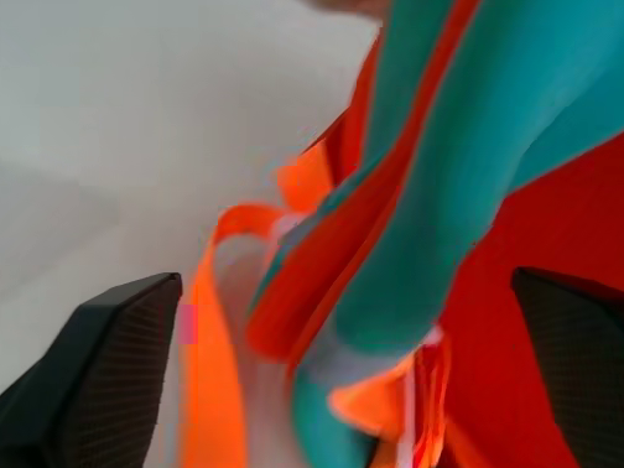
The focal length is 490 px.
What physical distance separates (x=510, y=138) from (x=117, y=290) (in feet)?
0.229

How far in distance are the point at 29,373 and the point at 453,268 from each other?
0.221ft

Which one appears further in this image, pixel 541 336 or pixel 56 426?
pixel 541 336

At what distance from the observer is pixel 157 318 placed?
0.090m

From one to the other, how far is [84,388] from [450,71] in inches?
2.66

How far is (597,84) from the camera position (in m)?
0.076

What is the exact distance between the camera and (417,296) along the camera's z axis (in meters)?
0.089

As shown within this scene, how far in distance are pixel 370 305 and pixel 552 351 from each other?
3.3 centimetres

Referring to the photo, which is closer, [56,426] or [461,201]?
[56,426]

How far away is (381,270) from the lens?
89mm

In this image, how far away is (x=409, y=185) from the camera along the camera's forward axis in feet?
0.270

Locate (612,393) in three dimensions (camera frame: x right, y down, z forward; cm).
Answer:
(4.5, 2.4, 7.2)

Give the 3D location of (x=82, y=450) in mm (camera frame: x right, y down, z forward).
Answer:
(-29, 27, 60)

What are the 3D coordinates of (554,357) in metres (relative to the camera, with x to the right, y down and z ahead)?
(0.043, 0.022, 0.086)

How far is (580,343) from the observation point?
7.9cm

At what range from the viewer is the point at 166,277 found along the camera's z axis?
9.7 cm

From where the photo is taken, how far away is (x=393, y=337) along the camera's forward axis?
0.308 feet

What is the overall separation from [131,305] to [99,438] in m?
0.021

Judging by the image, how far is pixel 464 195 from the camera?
0.255 feet

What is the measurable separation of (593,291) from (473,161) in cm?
2.9
